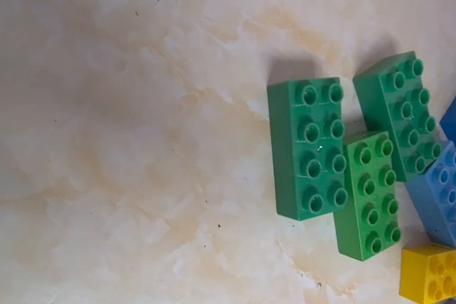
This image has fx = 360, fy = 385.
Question: From the middle of the image, which direction, right or left, should a sideways sweep go so that it meets the green brick at 309,159 on its way to the border? Return JSON.
Answer: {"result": "right"}

Question: If someone meant to list the yellow square brick at 433,269 and the green brick at 309,159 from left to right but mistakenly went right to left, which would they name first, the green brick at 309,159 or the yellow square brick at 433,269? Return JSON.
Answer: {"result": "the yellow square brick"}

